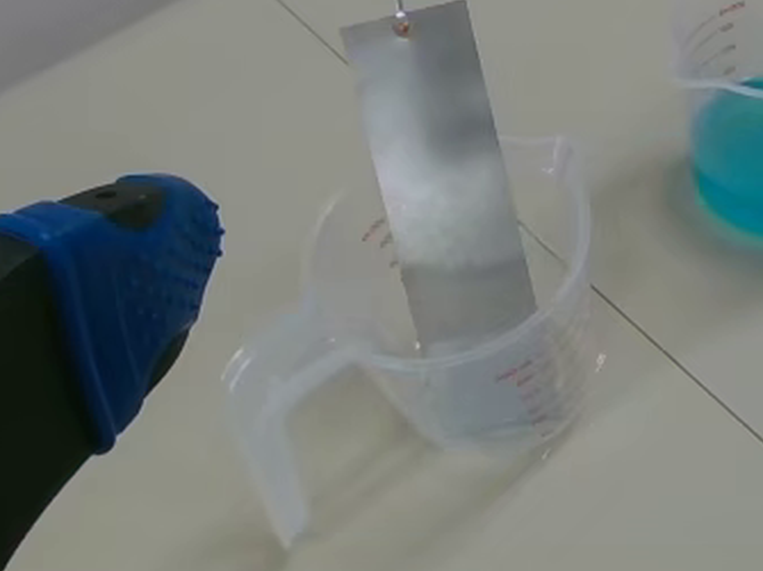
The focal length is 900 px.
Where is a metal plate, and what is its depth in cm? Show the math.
Pixel: (422, 87)
Edge pixels: (381, 191), (501, 162)
Apparent size = sqrt((501 - 381)^2 + (191 - 162)^2) = 123 px
True size: about 4.3 cm
Depth = focal length * true size / apparent size = 900 * 4.3 / 123 = 31.5 cm
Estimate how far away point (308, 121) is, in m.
0.493
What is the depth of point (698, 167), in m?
0.373
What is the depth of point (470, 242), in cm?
31.9
